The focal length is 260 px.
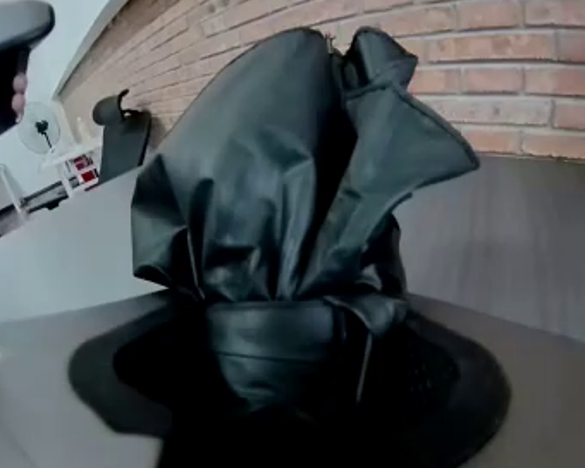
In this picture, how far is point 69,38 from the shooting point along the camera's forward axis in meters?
1.041

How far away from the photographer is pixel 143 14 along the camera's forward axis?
72.9 cm

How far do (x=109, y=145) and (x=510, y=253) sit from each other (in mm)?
1587

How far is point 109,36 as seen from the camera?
979 mm

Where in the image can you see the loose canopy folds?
[291,179]

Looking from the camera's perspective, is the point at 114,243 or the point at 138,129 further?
the point at 138,129

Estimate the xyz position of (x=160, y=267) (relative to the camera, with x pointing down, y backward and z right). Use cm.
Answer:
(1.4, -9.3, -4.9)

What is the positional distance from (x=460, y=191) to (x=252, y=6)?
65.5 cm

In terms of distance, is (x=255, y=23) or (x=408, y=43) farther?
(x=255, y=23)

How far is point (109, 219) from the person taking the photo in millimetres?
514

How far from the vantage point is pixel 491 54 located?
312 millimetres

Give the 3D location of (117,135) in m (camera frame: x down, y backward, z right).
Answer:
(-0.465, -1.113, -0.917)

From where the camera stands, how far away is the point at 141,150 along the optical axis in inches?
40.42

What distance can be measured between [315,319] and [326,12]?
1.960 feet

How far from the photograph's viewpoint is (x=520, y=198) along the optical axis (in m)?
0.310

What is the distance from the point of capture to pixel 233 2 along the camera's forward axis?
0.509 metres

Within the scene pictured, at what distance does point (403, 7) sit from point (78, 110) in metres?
3.267

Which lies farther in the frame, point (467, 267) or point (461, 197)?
point (461, 197)
